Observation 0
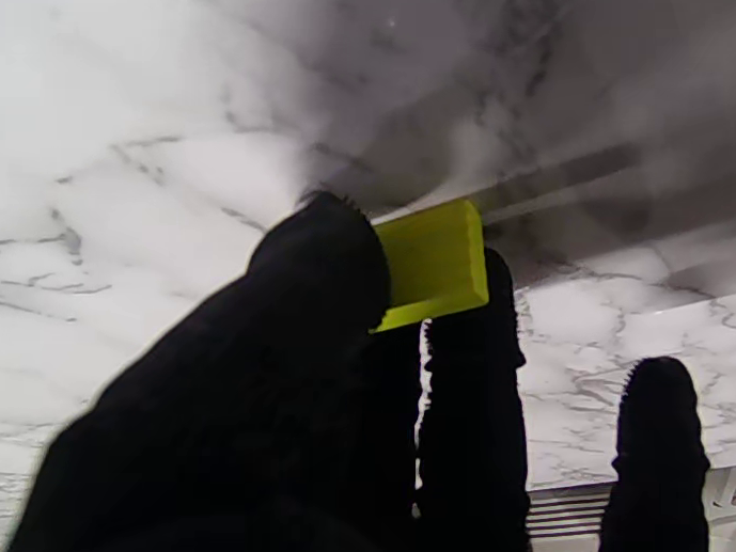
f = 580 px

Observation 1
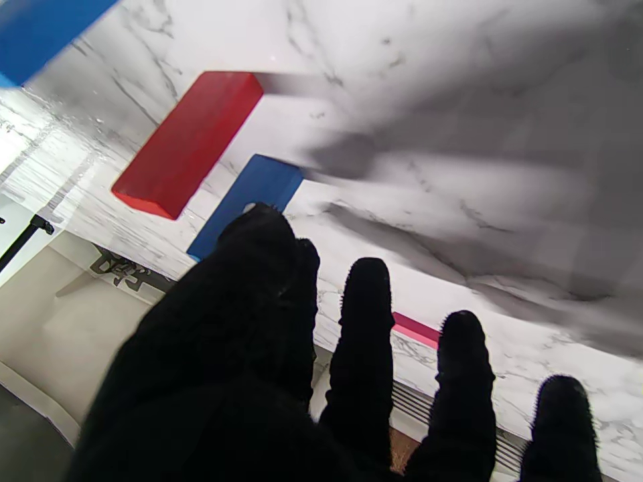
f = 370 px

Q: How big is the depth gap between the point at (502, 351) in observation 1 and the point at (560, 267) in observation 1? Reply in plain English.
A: Along the optical axis, the point at (502, 351) in observation 1 is offset behind the point at (560, 267) in observation 1 by 0.090 metres.
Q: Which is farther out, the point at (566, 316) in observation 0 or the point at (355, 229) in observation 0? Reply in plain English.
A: Measured from the camera, the farther of the point at (566, 316) in observation 0 and the point at (355, 229) in observation 0 is the point at (566, 316) in observation 0.
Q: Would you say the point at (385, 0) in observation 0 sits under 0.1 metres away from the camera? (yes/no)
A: Yes
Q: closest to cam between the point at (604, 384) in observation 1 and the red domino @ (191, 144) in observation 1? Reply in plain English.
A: Weighing the point at (604, 384) in observation 1 against the red domino @ (191, 144) in observation 1 for camera distance, the nearer is the red domino @ (191, 144) in observation 1.
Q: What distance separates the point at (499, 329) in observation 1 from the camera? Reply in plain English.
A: Looking through the camera, the point at (499, 329) in observation 1 is about 0.167 metres away.
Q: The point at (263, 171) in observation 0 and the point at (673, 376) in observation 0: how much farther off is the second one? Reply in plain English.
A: Measured from the camera, the point at (673, 376) in observation 0 sits behind the point at (263, 171) in observation 0 by 0.027 metres.
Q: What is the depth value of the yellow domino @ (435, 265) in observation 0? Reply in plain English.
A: The yellow domino @ (435, 265) in observation 0 has a depth from the camera of 0.108 metres.
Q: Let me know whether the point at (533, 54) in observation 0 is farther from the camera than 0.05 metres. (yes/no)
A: Yes
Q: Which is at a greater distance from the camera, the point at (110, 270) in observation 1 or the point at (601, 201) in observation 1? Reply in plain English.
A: Given the point at (110, 270) in observation 1 and the point at (601, 201) in observation 1, the farther one from the lens is the point at (110, 270) in observation 1.
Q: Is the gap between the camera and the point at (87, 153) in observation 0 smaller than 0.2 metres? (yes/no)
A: Yes
